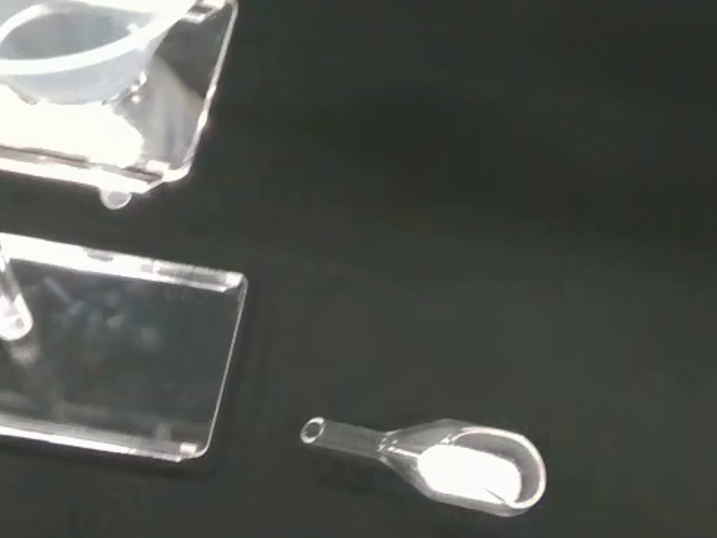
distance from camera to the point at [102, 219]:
45.6 centimetres
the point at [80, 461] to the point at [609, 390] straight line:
24.4 centimetres
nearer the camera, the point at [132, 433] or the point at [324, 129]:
The point at [132, 433]
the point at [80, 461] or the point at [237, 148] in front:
The point at [80, 461]
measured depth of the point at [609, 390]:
43.2 centimetres
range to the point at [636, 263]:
47.5 centimetres
